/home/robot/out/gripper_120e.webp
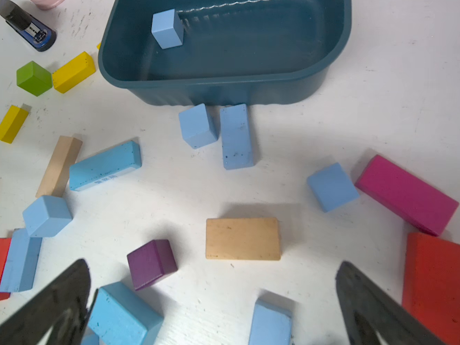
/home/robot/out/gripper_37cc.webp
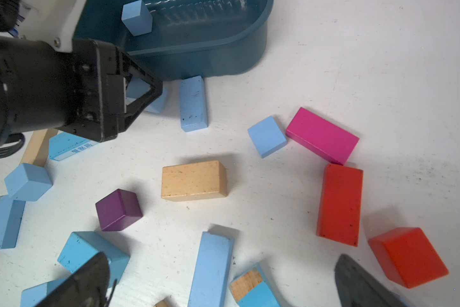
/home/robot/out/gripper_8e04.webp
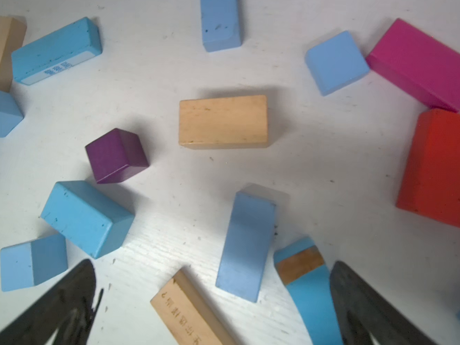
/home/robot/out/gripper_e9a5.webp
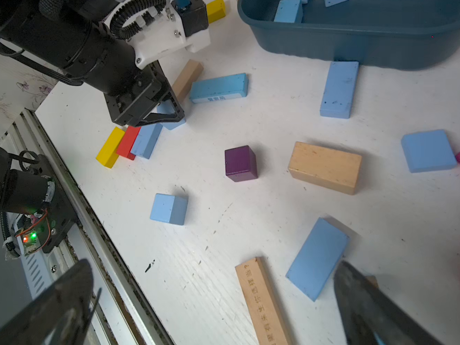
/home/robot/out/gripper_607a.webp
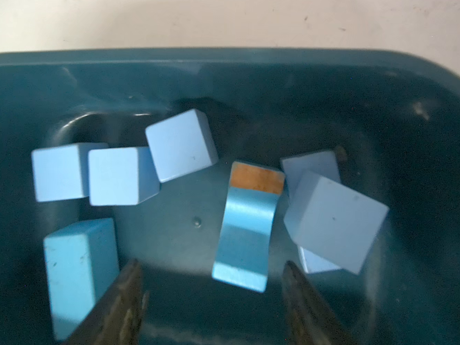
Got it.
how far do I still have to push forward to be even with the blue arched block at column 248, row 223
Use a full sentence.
The forward distance from the fingertips along the gripper's pointing direction to the blue arched block at column 248, row 223 is 33 millimetres.
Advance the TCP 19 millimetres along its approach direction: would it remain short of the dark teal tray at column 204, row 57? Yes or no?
Yes.
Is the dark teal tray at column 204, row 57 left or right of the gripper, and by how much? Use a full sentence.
Laterally, the dark teal tray at column 204, row 57 lies away from the gripper tips by 4 millimetres to the left.
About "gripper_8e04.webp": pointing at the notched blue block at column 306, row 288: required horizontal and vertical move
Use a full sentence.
To face the notched blue block at column 306, row 288 head-on, the hand should translate 56 millimetres to the right and 51 millimetres down.
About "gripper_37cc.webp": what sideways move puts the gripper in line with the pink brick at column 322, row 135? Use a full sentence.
The arm's lateral step to align the jaws with the pink brick at column 322, row 135 is 94 millimetres to the right.
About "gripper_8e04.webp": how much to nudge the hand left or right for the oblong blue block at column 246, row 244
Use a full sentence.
Taken left-right from the claw, the oblong blue block at column 246, row 244 is located 21 millimetres to the right.
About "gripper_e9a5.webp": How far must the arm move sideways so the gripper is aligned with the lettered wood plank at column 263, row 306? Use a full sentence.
The lateral shift required before the jaws line up with the lettered wood plank at column 263, row 306 is 44 millimetres to the right.
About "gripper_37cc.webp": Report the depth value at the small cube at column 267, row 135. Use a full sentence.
The distance between the lens and the small cube at column 267, row 135 is 219 millimetres.
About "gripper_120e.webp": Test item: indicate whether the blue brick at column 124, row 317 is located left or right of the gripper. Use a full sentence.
The lateral correction needed for the blue brick at column 124, row 317 is to the left.
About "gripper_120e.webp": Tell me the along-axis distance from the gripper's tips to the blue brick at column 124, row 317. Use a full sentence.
Counting only the direction the gripper points, the blue brick at column 124, row 317 is ahead of the jaw tips by 51 millimetres.
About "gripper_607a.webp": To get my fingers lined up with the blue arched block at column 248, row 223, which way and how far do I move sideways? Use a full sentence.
For the fingers to line up with the blue arched block at column 248, row 223, the hand should shift 18 millimetres to the right.
